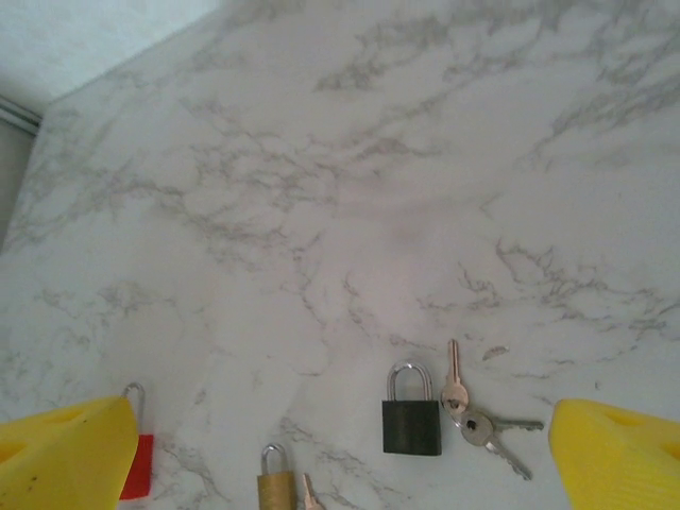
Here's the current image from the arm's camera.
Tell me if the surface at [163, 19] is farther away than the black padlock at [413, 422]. yes
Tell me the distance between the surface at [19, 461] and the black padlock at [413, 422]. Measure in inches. Best guess: 7.6 inches.
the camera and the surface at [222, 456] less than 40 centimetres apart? yes
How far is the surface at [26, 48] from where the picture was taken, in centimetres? The camera is 56.8 centimetres from the surface at [26, 48].
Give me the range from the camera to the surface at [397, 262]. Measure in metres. Maybe 0.272 metres.
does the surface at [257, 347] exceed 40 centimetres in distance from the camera no
